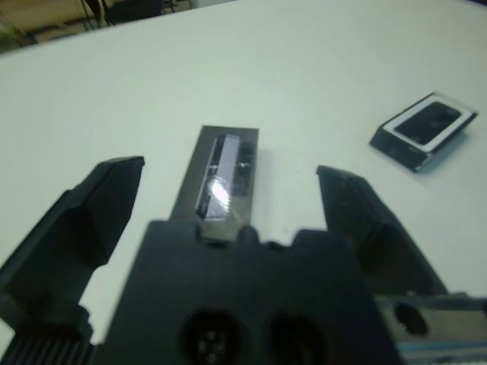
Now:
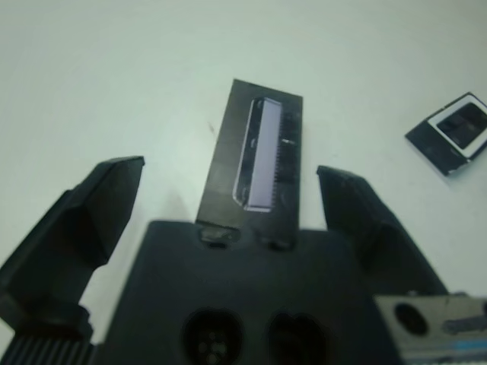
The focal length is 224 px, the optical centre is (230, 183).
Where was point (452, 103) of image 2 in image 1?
[412, 106]
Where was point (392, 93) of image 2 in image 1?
[356, 110]
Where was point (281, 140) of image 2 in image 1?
[237, 164]
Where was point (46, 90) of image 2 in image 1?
[71, 157]
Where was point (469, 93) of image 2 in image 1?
[432, 94]
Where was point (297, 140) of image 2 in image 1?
[252, 162]
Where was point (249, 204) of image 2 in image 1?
[207, 216]
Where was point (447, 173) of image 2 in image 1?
[414, 170]
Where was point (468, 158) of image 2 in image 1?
[428, 152]
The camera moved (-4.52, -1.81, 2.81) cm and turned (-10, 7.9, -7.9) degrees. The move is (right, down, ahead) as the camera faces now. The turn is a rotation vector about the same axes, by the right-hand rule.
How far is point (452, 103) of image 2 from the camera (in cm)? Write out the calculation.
Match in image 1: (412, 106)
Lens distortion: too large to triangulate
Depth ≈ 20.6 cm
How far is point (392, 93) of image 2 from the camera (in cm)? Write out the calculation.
Match in image 1: (356, 110)
Lens distortion: small
With the camera's turn undone = (356, 110) rotated by (10, -7.9, 7.9) degrees = (336, 87)
Parallax in x = 336 - 392 = -56 px
Pixels from centre = 336 - 230 = 106 px
Depth = (focal length · move right - pixels from centre · move ahead) / parallax = (224 · (-4.52) - 106 · 2.81) / (-56) = (-1012.48 - 297.86) / (-56) = -1310.34 / (-56) = 23.4 cm
